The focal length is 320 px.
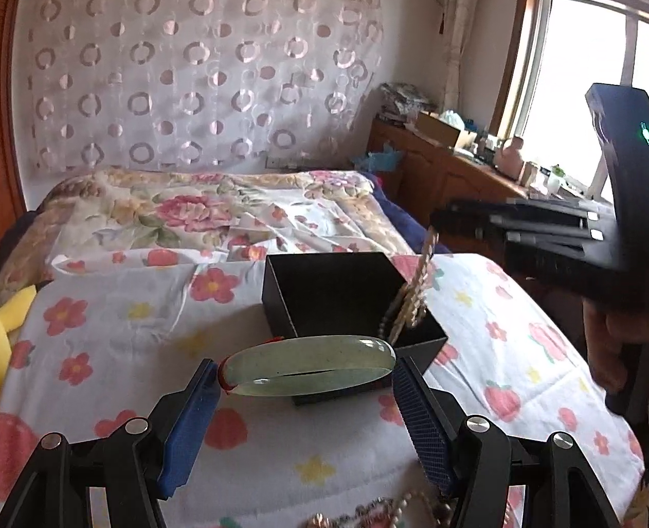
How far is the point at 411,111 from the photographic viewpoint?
1.924m

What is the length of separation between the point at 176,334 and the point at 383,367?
0.219m

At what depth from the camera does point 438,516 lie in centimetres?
16.3

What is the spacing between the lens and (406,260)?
444 millimetres

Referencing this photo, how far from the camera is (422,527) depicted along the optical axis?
0.515 feet

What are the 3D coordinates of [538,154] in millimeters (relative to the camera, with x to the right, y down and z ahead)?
(1297, -675, 1513)

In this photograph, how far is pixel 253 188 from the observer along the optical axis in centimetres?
121.3

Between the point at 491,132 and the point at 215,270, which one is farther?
the point at 491,132

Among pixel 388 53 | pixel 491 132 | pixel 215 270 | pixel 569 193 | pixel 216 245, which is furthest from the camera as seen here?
pixel 388 53

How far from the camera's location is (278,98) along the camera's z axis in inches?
71.41

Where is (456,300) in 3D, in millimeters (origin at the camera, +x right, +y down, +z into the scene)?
(176, 47, 391)

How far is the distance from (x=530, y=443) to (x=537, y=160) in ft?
6.312

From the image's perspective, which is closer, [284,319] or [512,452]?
[512,452]

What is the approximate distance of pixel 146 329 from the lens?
256mm

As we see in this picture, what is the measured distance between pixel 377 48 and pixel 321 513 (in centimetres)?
237.5

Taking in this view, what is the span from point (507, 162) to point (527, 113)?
20.38 inches

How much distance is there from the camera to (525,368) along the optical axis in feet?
1.010

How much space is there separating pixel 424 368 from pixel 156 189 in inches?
45.18

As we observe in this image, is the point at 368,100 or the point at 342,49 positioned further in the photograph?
the point at 368,100

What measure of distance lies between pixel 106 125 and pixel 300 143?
128.3 cm

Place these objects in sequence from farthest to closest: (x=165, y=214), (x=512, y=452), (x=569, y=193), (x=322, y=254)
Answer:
(x=569, y=193) > (x=165, y=214) > (x=322, y=254) > (x=512, y=452)

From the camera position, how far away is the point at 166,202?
100.2 cm

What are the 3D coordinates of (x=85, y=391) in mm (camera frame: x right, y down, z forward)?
(-193, 101, 186)
